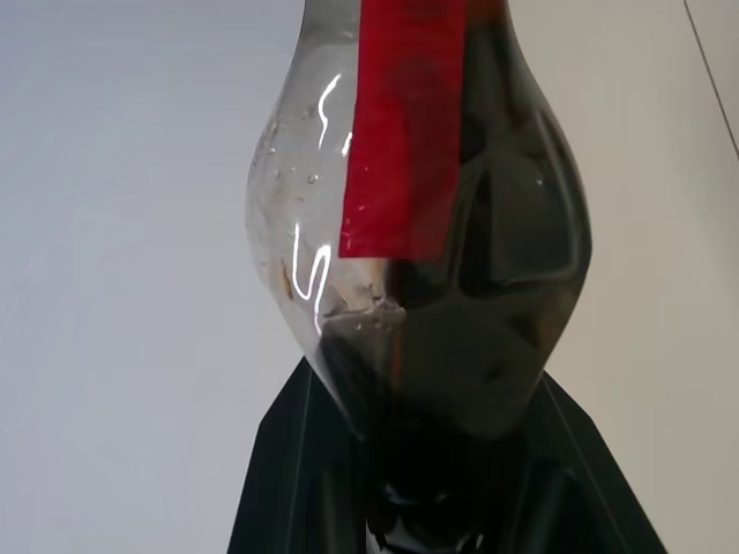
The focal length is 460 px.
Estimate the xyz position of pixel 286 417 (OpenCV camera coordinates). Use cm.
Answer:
(-1.2, 2.1, 6.8)

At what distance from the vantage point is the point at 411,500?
0.222 ft

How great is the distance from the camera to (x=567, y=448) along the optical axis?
0.067m

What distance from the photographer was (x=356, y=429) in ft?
0.217

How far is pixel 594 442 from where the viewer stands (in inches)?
2.68

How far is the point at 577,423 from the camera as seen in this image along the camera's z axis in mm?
71

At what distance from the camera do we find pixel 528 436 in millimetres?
70

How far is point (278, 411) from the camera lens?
0.226ft

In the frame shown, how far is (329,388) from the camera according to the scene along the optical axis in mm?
69

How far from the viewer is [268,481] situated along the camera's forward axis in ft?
0.197
